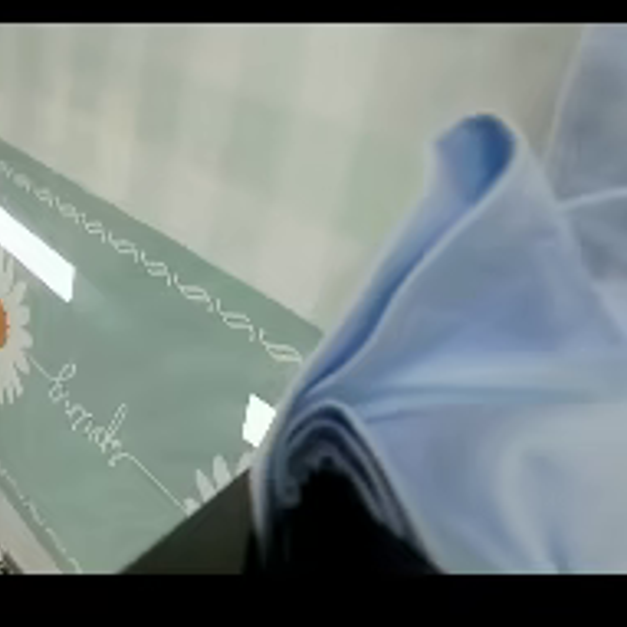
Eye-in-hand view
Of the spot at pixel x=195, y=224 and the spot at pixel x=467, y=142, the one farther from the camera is the spot at pixel x=195, y=224.
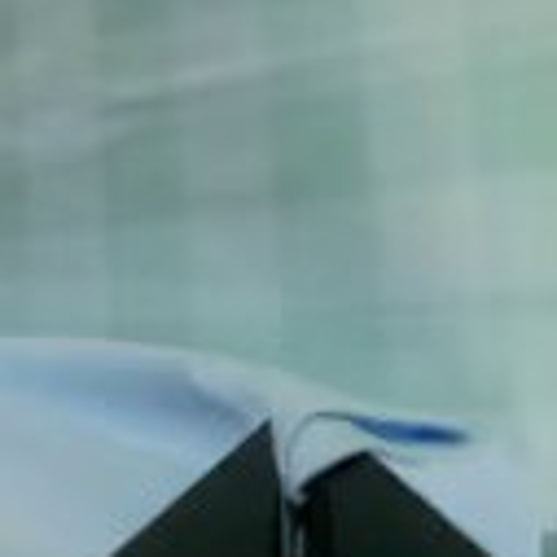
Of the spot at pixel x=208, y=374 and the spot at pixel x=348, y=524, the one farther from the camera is the spot at pixel x=208, y=374.
